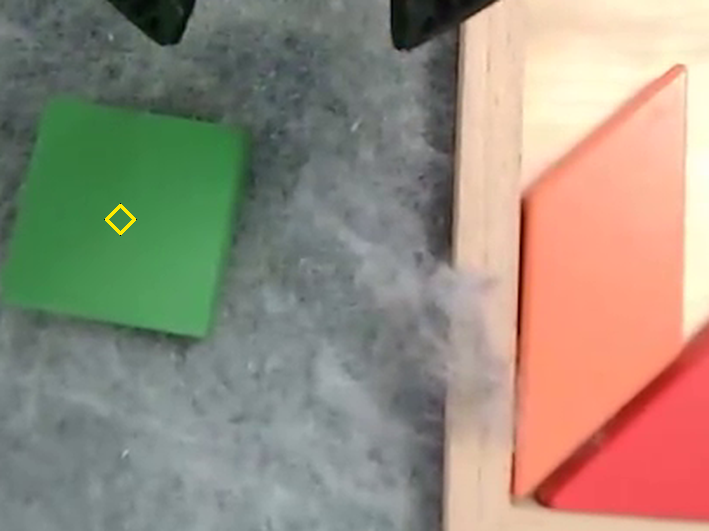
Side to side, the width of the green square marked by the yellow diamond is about 1.5 inches.
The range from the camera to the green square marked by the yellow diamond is 5.5 inches.
